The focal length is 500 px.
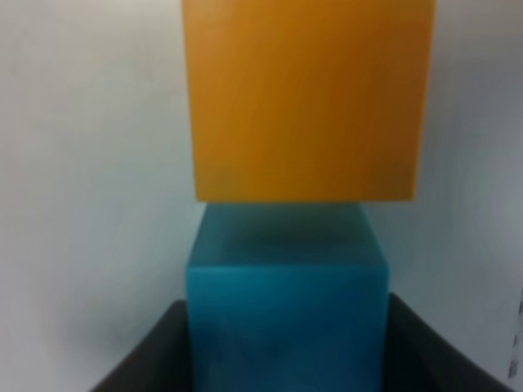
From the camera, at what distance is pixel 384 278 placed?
0.096 meters

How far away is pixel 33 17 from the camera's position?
108 millimetres

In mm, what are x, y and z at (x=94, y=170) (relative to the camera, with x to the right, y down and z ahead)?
(-40, -6, 119)

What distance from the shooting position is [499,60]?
112 millimetres

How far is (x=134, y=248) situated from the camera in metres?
0.124

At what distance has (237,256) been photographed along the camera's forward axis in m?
0.096

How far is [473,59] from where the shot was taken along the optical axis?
11.2cm

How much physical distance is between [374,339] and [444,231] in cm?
4.0

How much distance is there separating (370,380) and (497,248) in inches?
2.00

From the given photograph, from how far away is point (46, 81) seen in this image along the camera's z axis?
112mm

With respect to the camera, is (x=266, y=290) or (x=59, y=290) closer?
(x=266, y=290)

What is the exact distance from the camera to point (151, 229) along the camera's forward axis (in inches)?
4.82

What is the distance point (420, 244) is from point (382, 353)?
0.035 m

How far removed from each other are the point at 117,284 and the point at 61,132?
0.133 ft

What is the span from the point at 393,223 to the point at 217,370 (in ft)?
0.183

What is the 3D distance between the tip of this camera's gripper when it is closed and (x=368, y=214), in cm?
3.5

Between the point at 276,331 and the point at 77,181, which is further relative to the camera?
the point at 77,181

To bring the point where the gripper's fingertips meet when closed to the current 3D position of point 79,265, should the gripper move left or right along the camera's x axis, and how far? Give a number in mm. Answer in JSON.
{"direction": "left", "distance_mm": 49}

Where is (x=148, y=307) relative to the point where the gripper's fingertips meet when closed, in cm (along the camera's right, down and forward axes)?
(-3.3, -0.1, 1.2)

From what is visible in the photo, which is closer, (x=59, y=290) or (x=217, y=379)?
(x=217, y=379)

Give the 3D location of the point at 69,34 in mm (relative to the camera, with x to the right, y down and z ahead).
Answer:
(-42, -35, 109)

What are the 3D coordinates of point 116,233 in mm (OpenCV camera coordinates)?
(-36, 9, 123)

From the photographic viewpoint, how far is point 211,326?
0.097 meters

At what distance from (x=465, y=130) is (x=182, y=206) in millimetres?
69
